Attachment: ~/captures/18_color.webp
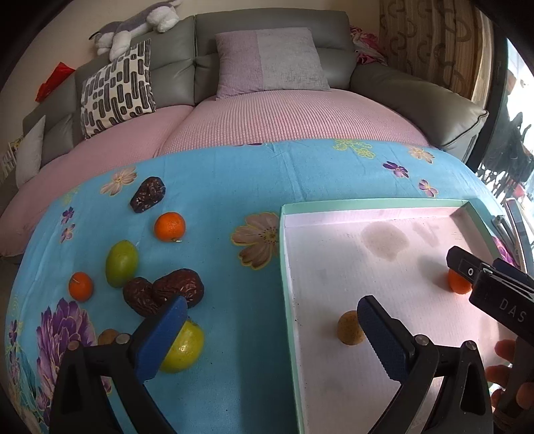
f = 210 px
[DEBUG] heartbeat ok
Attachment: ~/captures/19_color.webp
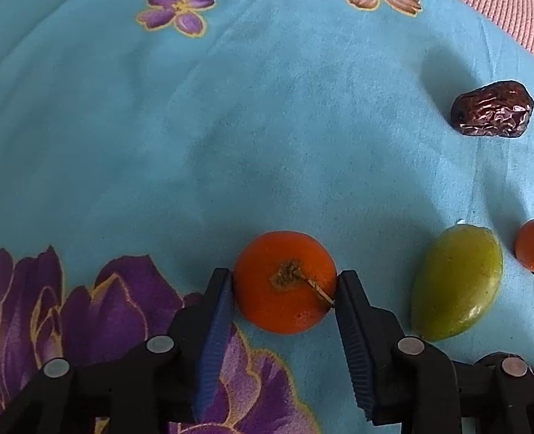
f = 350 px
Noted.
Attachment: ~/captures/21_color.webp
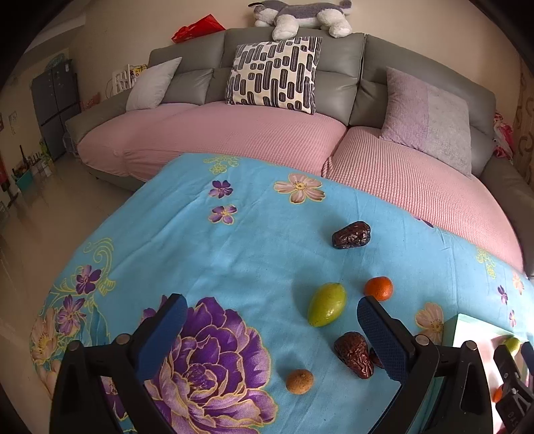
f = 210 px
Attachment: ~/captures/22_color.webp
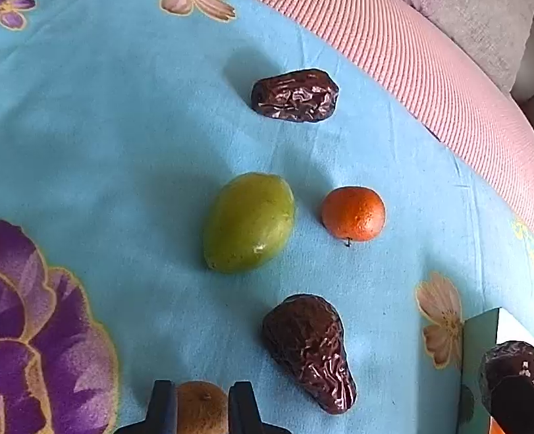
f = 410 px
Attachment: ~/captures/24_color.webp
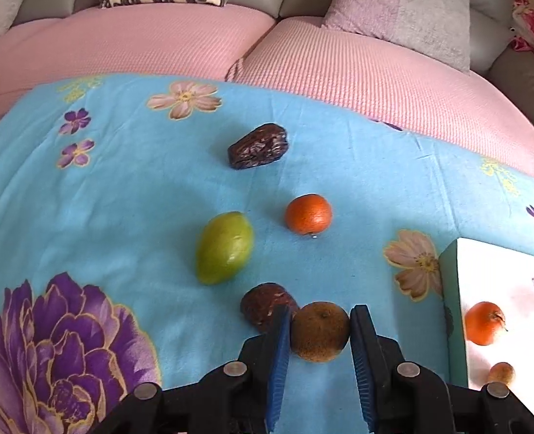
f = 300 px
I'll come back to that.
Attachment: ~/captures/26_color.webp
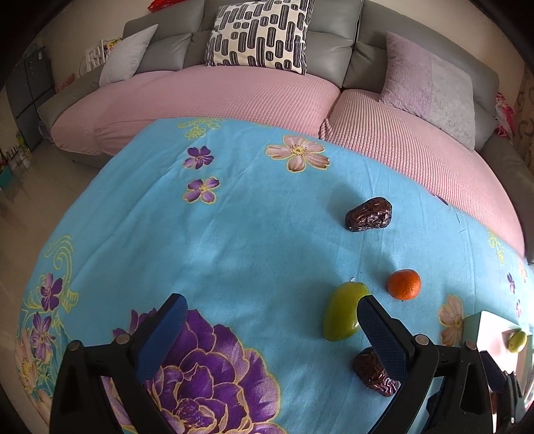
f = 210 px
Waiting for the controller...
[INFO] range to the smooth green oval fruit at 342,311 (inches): 5.5
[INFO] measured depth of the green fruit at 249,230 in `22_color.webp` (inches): 6.4
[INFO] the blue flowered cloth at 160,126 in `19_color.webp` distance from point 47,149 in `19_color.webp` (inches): 2.0
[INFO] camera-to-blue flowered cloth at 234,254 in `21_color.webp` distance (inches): 10.1
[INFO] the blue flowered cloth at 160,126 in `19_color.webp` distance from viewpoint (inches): 5.6
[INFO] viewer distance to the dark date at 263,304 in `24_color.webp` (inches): 6.4
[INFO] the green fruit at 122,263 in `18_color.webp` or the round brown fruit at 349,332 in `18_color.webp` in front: round brown fruit
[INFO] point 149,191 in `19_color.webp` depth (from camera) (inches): 5.2
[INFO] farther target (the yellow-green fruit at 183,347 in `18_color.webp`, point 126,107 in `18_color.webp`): point 126,107 in `18_color.webp`
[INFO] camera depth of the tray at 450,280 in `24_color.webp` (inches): 7.8
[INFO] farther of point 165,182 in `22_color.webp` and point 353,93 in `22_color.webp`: point 353,93 in `22_color.webp`
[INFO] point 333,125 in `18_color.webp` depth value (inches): 15.5
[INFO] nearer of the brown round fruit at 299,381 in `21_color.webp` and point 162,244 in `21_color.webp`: brown round fruit at 299,381 in `21_color.webp`
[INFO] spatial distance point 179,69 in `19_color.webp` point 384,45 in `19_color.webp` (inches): 4.7
